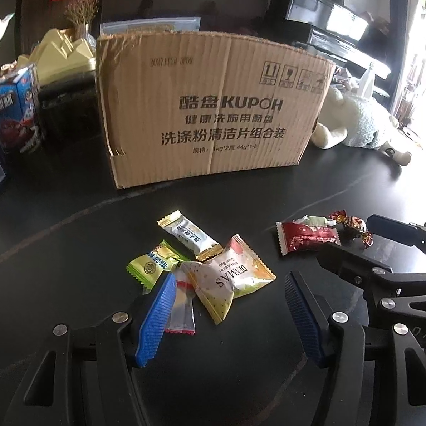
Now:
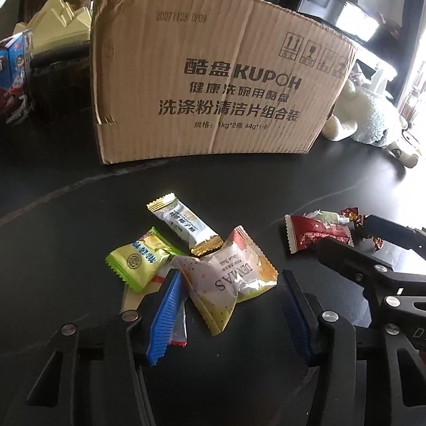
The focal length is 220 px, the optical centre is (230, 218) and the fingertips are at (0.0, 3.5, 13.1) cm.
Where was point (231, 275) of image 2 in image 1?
[228, 274]
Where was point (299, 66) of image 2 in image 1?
[279, 89]
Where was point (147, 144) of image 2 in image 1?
[154, 170]
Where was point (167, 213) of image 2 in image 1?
[174, 228]
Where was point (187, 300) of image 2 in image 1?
[194, 297]
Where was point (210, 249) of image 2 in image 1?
[211, 255]
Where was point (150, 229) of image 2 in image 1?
[161, 242]
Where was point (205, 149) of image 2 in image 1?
[204, 170]
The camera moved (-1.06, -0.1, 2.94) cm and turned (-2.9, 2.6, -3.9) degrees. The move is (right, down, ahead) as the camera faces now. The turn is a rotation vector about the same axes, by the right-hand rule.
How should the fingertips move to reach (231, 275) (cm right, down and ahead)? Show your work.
Same point in image 1: (228, 274)
Lens distortion: small
Without the rotation = (228, 274) rotated by (2.9, -2.6, 3.9) degrees = (215, 262)
Shift in x = 215 - 231 = -16 px
Pixels from centre = 215 - 230 = -15 px
Depth = (focal length * move right - pixels from centre * move ahead) / shift = (220 * (-1.06) - (-15) * 2.94) / (-16) = (-233.2 - (-44.1)) / (-16) = -189.1 / (-16) = 11.8 cm
Right of the camera = (x - centre x) * depth / focal length = (231 - 230) * 11.8 / 220 = 0.1 cm
Down from the camera = (y - centre y) * depth / focal length = (275 - 218) * 11.8 / 220 = 3.1 cm
From the fingertips = (right, down, depth) - fingertips = (0.1, 3.1, 11.8) - (0.0, 3.5, 13.1) = (0.1, -0.4, -1.3) cm
Would closing now pinch that exact spot? yes
